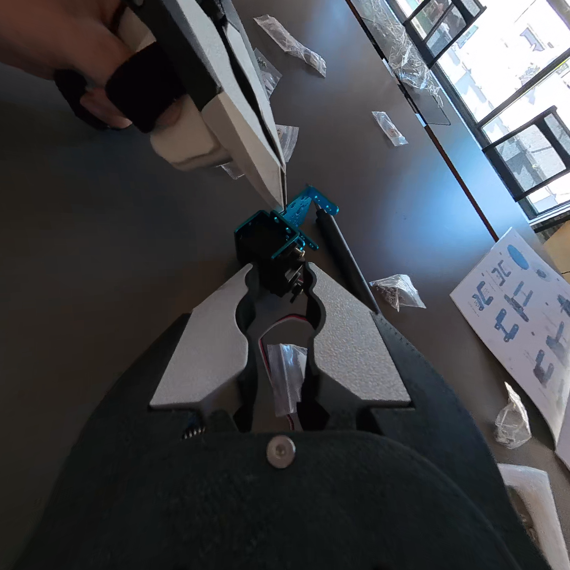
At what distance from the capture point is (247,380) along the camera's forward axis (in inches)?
2.83

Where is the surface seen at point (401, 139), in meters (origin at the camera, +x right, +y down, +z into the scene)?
(0.177, -0.221, 0.362)

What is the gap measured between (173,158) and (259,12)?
34.0cm

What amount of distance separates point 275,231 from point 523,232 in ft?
1.783

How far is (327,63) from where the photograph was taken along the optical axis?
34.7 cm

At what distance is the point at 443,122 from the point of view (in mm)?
460

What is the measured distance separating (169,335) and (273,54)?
37.5 cm

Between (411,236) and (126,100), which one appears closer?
(126,100)

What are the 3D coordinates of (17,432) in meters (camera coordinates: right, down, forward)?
(-0.124, 0.068, 0.110)

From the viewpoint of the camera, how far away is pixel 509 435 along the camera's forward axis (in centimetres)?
23.2

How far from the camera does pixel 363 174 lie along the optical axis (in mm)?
294

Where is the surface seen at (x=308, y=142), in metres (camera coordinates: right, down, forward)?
(0.027, -0.162, 0.271)

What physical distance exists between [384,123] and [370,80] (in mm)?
97

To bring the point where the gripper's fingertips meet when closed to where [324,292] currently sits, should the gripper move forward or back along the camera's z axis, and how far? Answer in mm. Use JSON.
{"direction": "back", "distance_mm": 48}

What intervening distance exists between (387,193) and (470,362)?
0.712 feet

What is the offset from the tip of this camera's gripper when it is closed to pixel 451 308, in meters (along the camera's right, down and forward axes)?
(0.197, 0.041, 0.127)

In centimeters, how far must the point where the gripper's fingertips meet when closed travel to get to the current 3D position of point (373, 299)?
10.2

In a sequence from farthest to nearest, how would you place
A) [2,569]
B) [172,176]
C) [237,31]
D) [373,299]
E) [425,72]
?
[425,72], [373,299], [172,176], [237,31], [2,569]

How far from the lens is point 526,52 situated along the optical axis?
7.400 ft

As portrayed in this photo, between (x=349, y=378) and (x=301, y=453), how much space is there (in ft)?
0.084

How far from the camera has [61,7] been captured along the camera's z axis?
0.329 ft

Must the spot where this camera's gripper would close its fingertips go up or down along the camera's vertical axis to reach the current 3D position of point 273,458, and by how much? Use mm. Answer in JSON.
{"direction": "down", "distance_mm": 50}

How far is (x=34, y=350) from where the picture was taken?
0.400 feet

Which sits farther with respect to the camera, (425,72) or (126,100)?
(425,72)

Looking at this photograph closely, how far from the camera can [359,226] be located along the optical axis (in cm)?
25.9

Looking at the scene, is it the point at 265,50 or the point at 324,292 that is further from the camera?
the point at 265,50

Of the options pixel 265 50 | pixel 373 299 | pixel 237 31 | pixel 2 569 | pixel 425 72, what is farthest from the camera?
pixel 425 72
